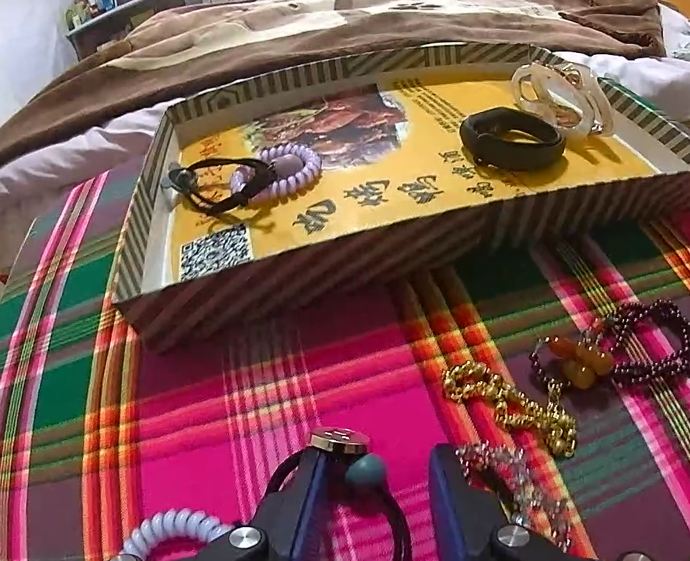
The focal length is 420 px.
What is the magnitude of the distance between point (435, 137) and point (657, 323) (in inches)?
6.78

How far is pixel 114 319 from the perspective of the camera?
0.19m

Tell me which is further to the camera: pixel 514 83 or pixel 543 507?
pixel 514 83

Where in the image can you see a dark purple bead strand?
(652, 336)

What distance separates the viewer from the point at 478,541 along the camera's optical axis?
0.07 metres

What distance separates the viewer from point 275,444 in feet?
0.43

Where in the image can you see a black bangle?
(513,143)

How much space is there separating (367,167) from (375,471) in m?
0.17

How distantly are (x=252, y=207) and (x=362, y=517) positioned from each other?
16.8 centimetres

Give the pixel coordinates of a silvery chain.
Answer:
(513, 475)

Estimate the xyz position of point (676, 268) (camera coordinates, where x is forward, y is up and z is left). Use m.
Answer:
(0.162, 0.013, -0.165)

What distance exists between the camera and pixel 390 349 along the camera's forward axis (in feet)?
0.50

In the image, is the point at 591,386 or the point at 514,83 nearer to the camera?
the point at 591,386

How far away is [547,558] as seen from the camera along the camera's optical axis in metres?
0.06

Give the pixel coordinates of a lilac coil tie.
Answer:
(279,170)

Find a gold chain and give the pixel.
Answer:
(513,404)

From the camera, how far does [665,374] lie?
123 millimetres

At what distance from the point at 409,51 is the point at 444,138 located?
0.13m

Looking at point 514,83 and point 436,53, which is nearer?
point 514,83

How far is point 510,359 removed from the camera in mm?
142

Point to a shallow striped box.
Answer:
(388, 255)

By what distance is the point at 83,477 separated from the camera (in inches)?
5.10

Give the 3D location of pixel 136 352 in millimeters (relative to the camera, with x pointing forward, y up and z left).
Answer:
(170, -29, 95)
